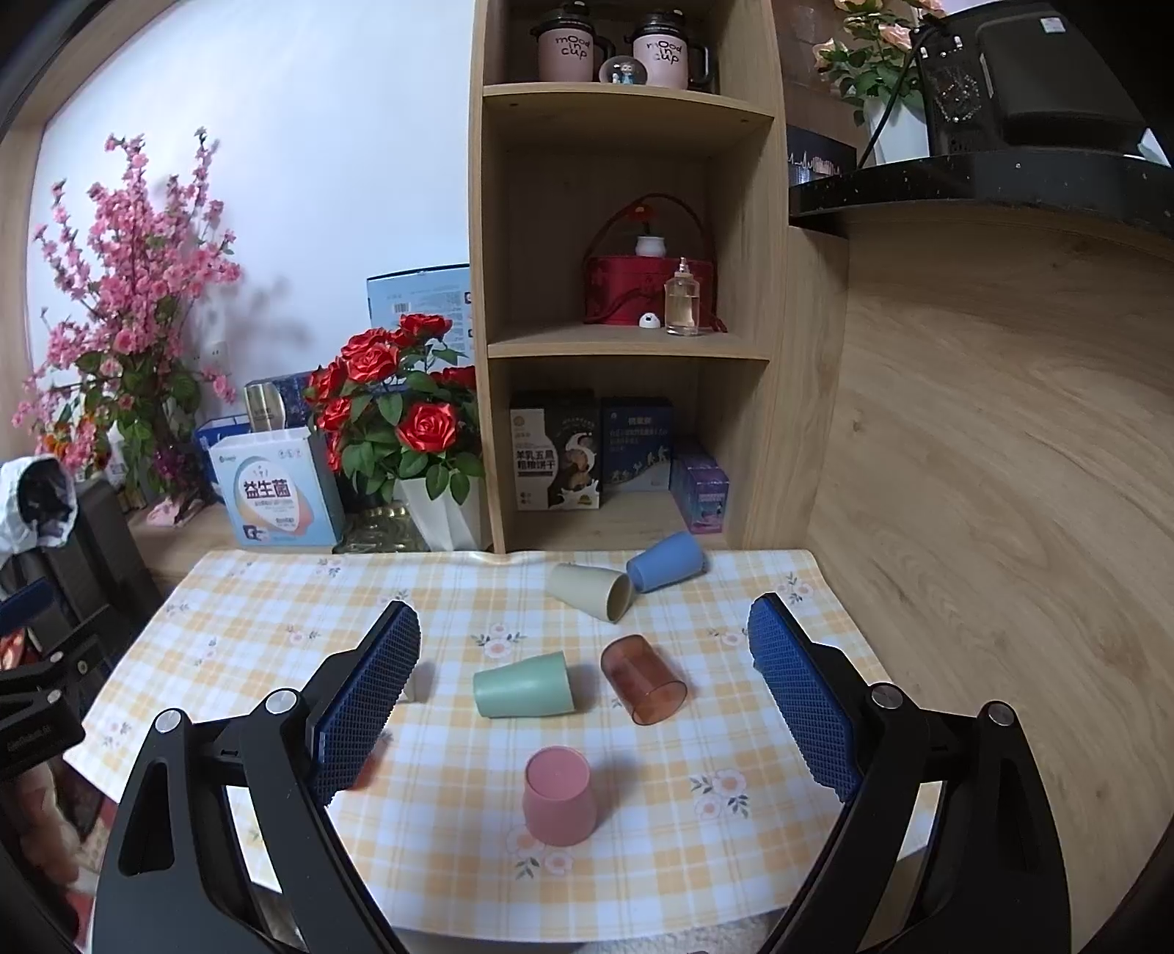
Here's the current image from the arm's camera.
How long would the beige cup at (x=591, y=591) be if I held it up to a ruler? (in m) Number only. 0.127
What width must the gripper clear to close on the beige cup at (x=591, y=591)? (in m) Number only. 0.066
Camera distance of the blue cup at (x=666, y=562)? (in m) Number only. 0.662
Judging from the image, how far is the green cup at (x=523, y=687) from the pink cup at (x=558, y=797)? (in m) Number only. 0.166
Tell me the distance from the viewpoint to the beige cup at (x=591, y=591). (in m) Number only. 0.600
